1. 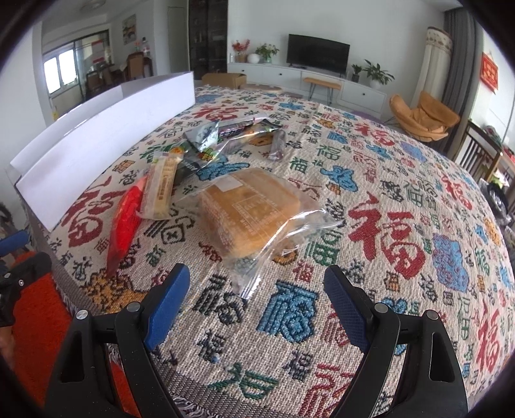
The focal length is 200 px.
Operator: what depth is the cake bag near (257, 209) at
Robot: 15.1 centimetres
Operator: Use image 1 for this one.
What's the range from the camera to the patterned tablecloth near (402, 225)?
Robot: 21.6 centimetres
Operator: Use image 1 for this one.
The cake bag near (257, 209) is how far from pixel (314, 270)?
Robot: 8.1 centimetres
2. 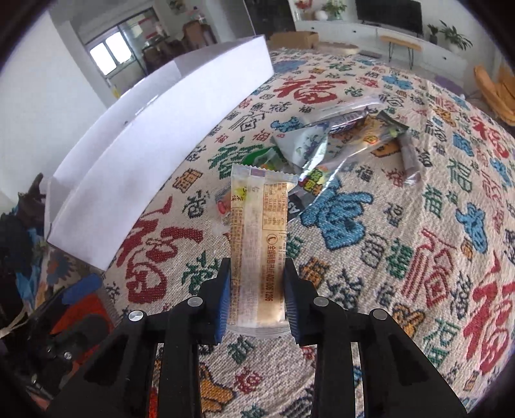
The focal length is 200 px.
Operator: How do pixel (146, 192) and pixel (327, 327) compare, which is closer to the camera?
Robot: pixel (327, 327)
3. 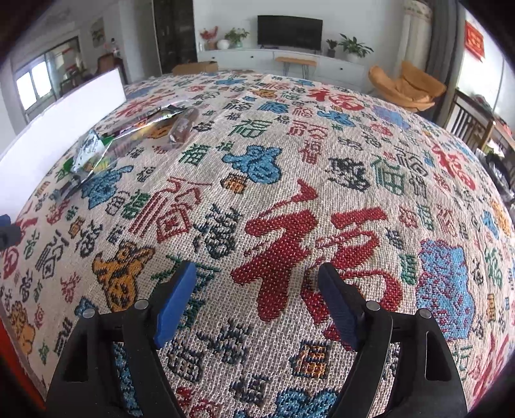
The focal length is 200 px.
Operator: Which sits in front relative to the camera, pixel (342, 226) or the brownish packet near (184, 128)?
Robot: pixel (342, 226)
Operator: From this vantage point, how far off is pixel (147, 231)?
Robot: 13.7 centimetres
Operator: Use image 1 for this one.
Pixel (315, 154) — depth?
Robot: 31.0 centimetres
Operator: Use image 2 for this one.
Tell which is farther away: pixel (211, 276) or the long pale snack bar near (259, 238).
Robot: pixel (211, 276)
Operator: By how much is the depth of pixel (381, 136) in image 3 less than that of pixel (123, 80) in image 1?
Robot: 238.5 centimetres
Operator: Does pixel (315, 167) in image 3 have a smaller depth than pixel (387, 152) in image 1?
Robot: yes
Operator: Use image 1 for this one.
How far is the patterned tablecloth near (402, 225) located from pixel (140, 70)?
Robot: 459.0 centimetres
